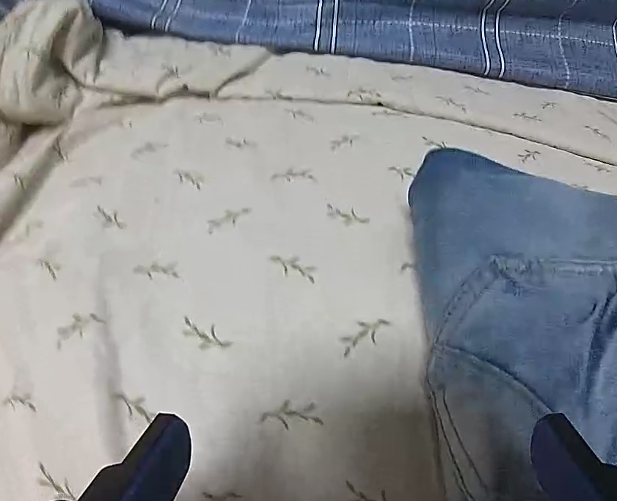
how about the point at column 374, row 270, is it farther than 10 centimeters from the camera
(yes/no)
Yes.
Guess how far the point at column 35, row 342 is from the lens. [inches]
7.7 inches.
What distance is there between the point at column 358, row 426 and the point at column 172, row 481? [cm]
9.9 centimeters.
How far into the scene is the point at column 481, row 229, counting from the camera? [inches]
7.4 inches.
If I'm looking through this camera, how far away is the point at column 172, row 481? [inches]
3.7 inches.
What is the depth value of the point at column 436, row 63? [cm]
37.5 centimeters.
